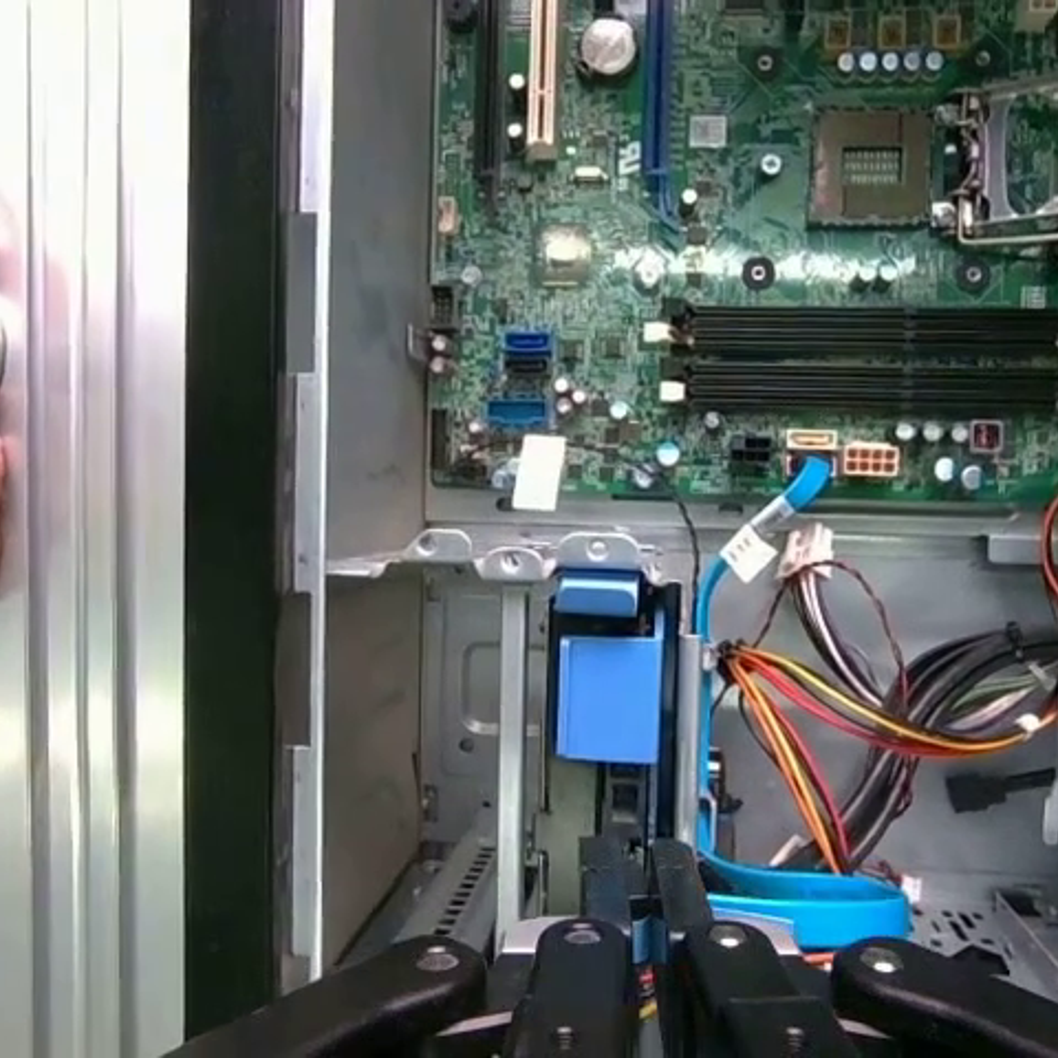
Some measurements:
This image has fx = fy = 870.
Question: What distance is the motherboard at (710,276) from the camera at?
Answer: About 31.4 cm.

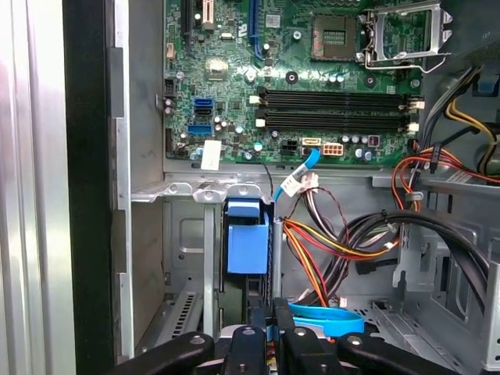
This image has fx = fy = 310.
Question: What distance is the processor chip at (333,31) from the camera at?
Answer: About 28.7 cm.

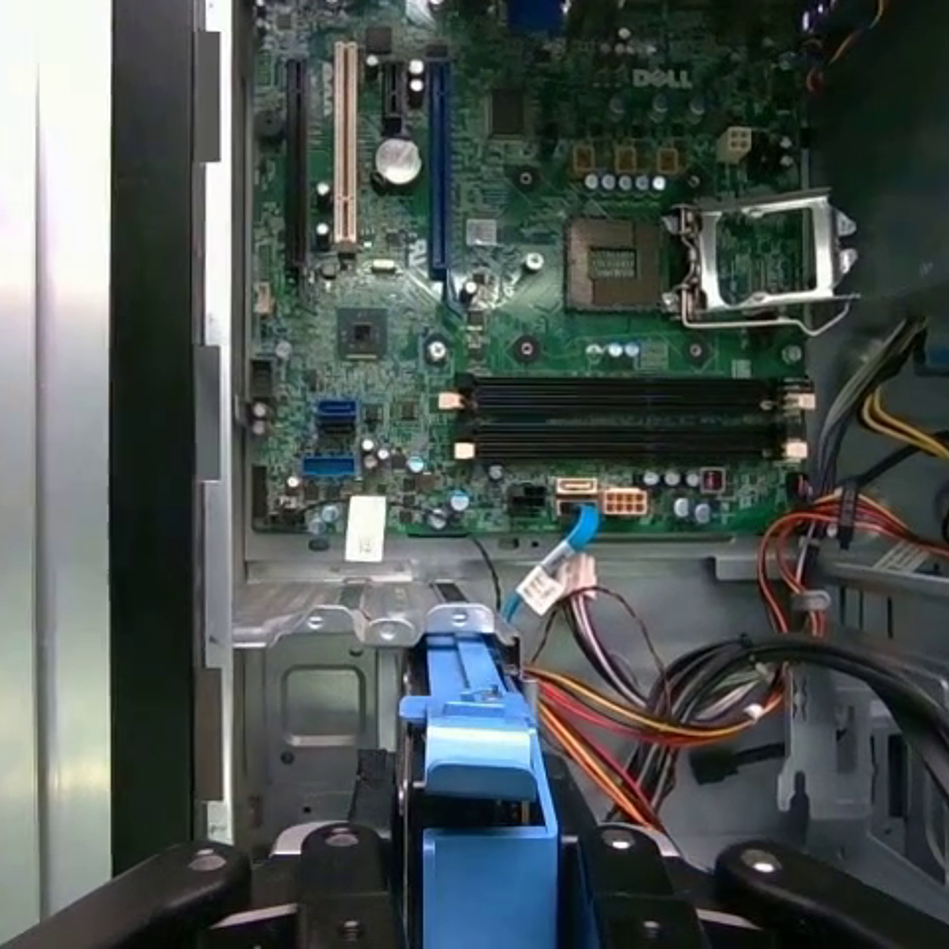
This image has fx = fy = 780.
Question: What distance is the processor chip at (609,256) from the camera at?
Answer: About 34.1 cm.

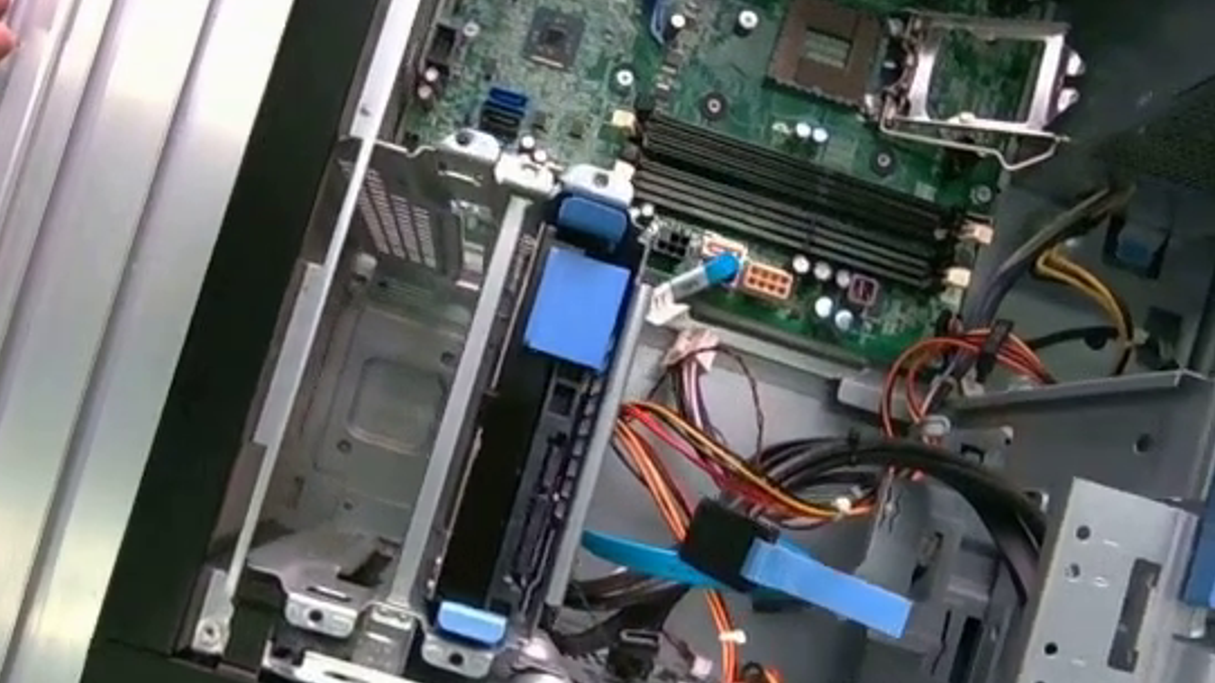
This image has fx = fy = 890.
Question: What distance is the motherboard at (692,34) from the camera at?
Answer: About 36.8 cm.

